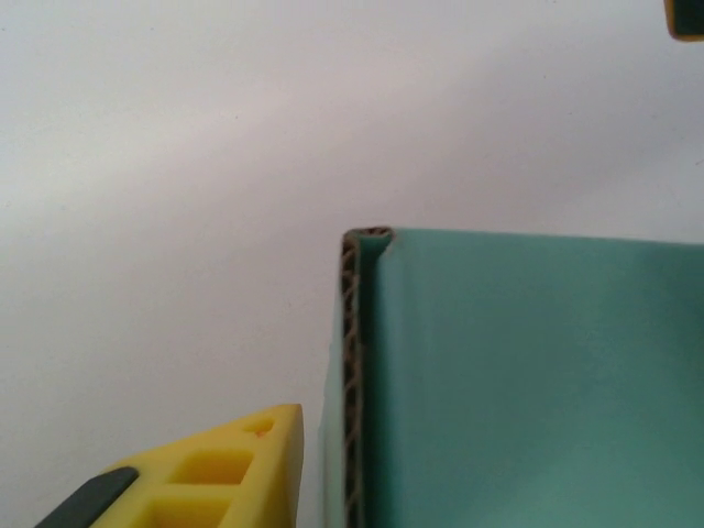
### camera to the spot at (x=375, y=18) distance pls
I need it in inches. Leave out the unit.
9.5

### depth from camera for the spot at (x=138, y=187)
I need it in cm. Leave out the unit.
16.8

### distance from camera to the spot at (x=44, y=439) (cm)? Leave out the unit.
12.0

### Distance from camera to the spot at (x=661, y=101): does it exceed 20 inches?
No

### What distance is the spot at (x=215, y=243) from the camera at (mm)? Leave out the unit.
157

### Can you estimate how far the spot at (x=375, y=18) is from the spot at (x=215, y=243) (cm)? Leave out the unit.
16.8

